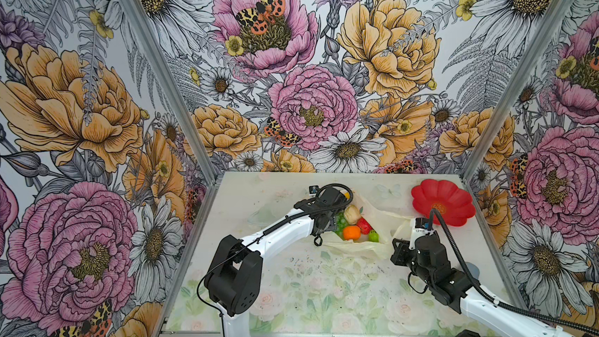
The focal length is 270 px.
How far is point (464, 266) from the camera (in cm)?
54.4
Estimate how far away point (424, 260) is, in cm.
63.7
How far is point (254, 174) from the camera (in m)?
1.267
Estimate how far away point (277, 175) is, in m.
1.258
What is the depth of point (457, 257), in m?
0.546
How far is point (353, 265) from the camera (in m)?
0.956
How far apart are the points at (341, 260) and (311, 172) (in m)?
0.476
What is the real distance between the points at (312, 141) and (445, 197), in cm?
62.2
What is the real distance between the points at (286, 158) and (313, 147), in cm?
14.4
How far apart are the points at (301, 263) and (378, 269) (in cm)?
27.8
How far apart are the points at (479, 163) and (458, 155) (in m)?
0.094
